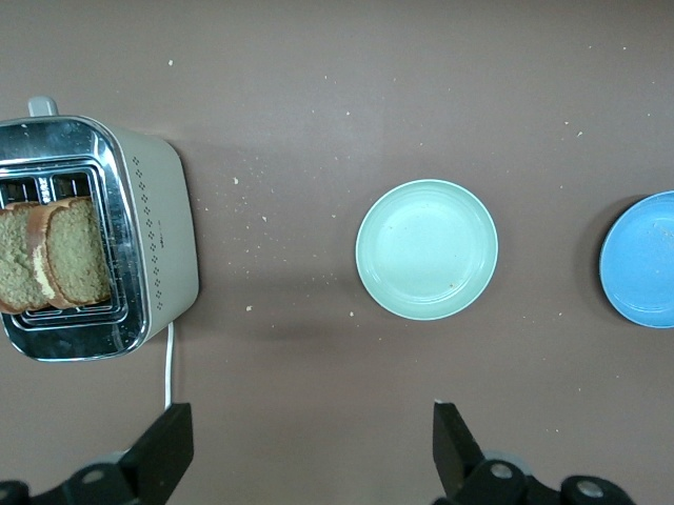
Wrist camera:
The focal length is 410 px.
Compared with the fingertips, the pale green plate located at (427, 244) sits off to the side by 13 centimeters right.
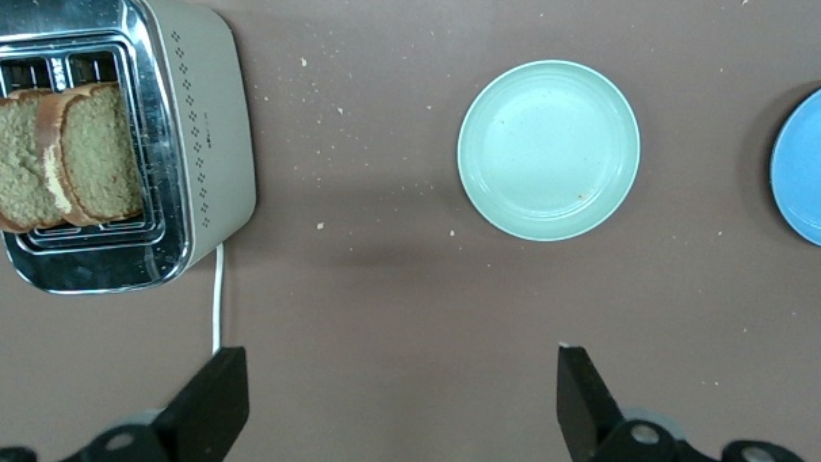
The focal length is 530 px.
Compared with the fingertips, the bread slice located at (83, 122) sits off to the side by 25 centimeters left.
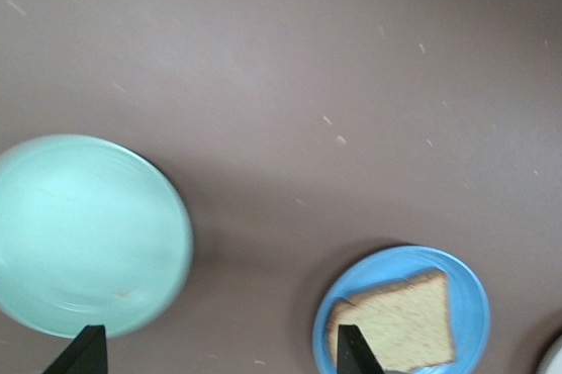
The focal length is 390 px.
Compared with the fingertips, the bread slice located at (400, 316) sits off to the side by 17 centimeters right.
